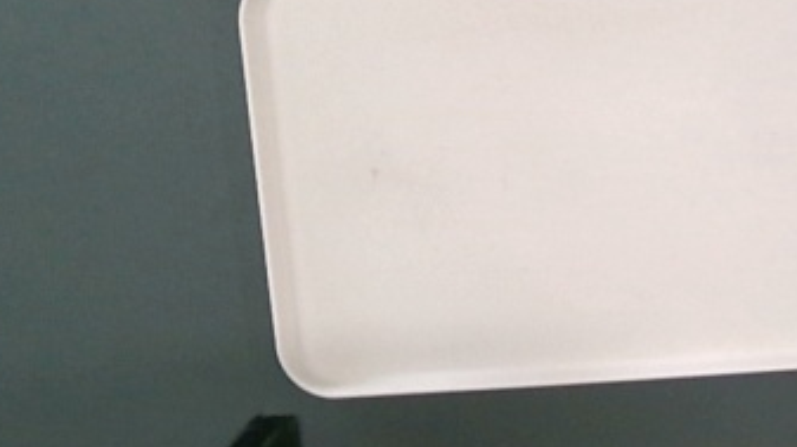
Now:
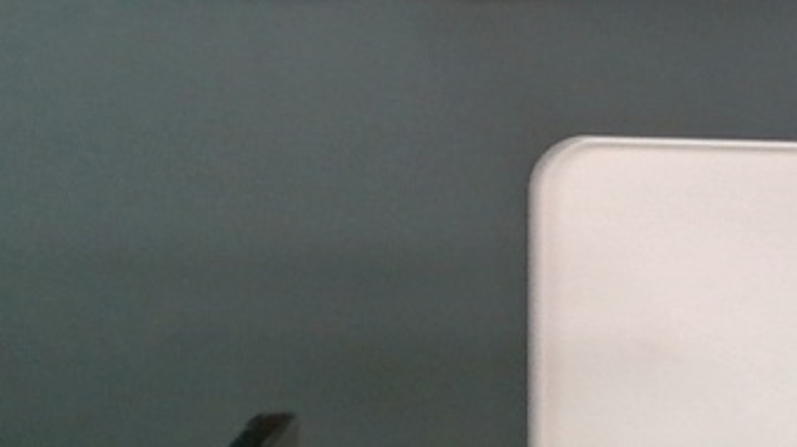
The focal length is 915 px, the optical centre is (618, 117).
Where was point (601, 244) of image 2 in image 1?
[315, 72]
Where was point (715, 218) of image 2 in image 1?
[423, 34]
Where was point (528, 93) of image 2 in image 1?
out of view
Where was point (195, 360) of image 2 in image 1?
out of view
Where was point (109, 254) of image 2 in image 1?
out of view
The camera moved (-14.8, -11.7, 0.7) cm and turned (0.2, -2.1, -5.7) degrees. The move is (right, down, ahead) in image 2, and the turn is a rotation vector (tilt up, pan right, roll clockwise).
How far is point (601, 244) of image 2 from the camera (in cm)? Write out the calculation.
In image 1: (315, 72)
Lens distortion: small
With the camera's turn undone = (315, 72) rotated by (-0.2, 2.1, 5.7) degrees = (358, 48)
Disparity in x = 358 - 601 = -243 px
Pixels from centre = 358 - 618 = -260 px
Depth = (focal length * move right - pixels from centre * move ahead) / disparity = (915 * (-14.8) - (-260) * 0.7) / (-243) = (-13542 - (-182)) / (-243) = -13360 / (-243) = 55.0 cm
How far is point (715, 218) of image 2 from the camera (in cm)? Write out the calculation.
In image 1: (423, 34)
Lens distortion: small
With the camera's turn undone = (423, 34) rotated by (-0.2, 2.1, 5.7) degrees = (467, 21)
Disparity in x = 467 - 715 = -248 px
Pixels from centre = 467 - 618 = -151 px
Depth = (focal length * move right - pixels from centre * move ahead) / disparity = (915 * (-14.8) - (-151) * 0.7) / (-248) = (-13542 - (-105.7)) / (-248) = -13436.3 / (-248) = 54.2 cm
